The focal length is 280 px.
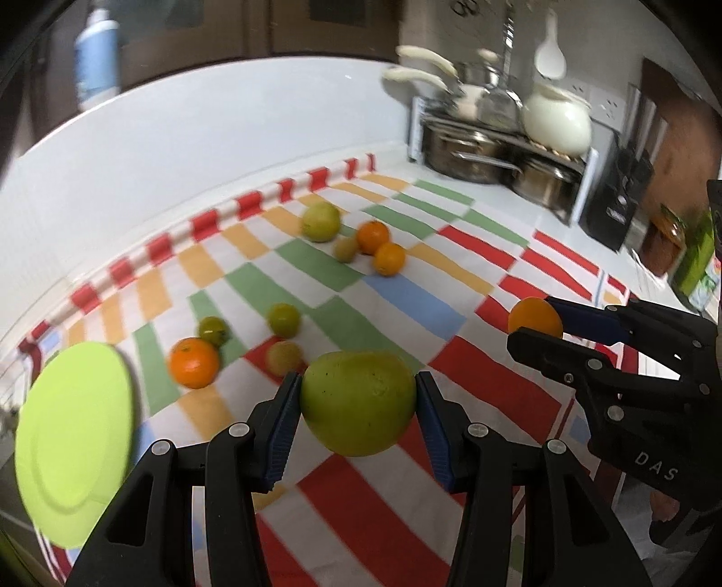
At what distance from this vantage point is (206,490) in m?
0.049

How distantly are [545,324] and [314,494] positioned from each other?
16.4cm

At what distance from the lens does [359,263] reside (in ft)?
0.996

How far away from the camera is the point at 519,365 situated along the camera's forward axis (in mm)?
206

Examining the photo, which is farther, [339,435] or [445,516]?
[445,516]

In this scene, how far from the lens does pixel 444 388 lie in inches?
7.68

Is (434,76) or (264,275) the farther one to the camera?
(434,76)

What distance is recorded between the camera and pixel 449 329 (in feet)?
0.774

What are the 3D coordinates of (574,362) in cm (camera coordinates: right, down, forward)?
(9.2, 2.3, 9.0)

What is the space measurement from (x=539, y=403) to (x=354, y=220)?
317mm

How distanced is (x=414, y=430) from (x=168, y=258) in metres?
0.368

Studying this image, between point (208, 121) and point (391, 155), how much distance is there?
15.76 inches

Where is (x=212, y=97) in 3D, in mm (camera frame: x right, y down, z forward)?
(-195, -281, 254)

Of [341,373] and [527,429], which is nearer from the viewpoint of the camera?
[341,373]

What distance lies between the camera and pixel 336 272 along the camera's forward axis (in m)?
0.292

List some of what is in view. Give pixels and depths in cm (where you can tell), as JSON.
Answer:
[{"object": "lime-green plate", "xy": [75, 440]}, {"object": "white kettle", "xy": [557, 120], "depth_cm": 31.5}, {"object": "striped cloth", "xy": [488, 398], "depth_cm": 18.7}, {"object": "orange", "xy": [194, 364], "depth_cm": 17.7}, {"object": "large green apple", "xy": [359, 402], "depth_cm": 9.8}]

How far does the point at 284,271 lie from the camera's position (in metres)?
0.293

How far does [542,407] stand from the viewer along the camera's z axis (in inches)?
6.93
